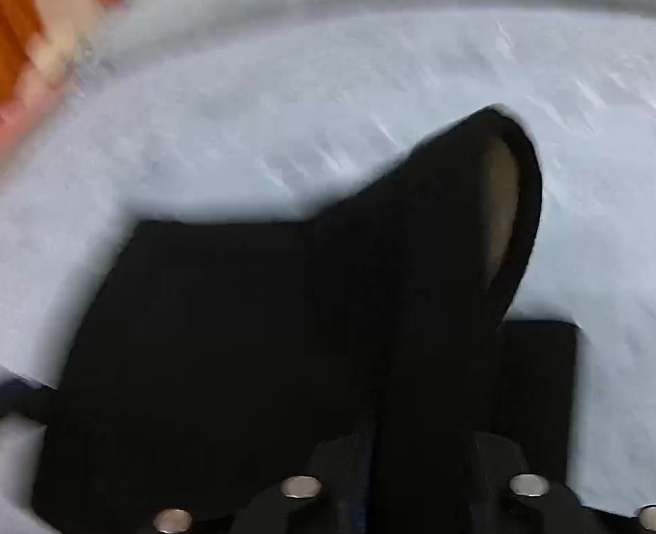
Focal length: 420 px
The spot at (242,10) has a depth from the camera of 33 in.
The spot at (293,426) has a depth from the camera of 8 in.
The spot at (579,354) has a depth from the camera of 7 in.
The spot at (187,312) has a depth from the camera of 11 in.
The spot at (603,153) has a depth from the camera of 11 in.
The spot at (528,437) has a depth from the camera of 6 in.
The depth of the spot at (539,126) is 13 in.
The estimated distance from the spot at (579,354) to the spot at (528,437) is 2 in.
